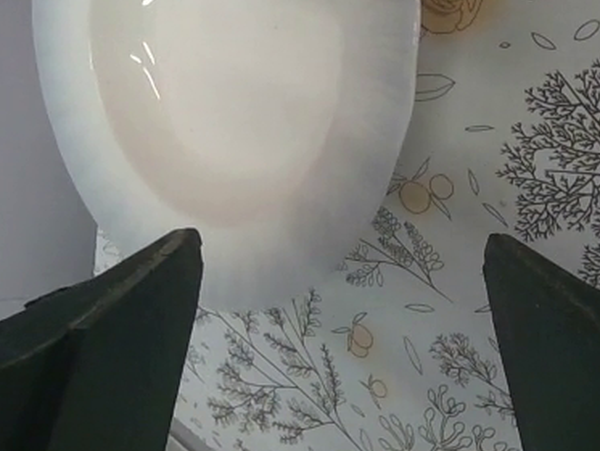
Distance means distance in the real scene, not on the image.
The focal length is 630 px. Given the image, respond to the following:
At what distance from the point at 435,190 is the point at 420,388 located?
0.07 meters

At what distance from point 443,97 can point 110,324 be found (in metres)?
0.13

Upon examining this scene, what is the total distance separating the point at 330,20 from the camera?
0.659ft

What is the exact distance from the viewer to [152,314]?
120 millimetres

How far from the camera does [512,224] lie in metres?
0.19

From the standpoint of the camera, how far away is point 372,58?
168 mm

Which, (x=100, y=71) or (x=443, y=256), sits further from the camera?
(x=100, y=71)

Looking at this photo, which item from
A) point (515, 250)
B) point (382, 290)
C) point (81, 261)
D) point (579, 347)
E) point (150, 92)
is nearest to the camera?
point (579, 347)

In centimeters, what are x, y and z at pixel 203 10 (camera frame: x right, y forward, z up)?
(-3.6, 23.5, 8.1)

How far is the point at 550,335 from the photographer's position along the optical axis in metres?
0.10

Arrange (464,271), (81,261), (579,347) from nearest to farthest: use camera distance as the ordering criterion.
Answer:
1. (579,347)
2. (464,271)
3. (81,261)

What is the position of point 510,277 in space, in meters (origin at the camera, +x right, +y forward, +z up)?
(0.044, 0.130, -0.011)

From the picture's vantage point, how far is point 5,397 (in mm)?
71

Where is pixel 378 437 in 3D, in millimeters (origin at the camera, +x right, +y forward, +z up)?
(30, 245, -80)

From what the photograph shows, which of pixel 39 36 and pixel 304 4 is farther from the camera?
pixel 39 36

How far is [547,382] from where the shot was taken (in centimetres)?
10.7

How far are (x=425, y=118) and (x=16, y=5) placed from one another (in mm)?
208

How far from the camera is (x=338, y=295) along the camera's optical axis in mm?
241

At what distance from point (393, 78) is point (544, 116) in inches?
1.86

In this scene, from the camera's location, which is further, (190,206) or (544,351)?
(190,206)

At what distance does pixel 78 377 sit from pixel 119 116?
18.6cm

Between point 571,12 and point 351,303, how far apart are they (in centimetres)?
12.7

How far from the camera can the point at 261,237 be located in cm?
21.3
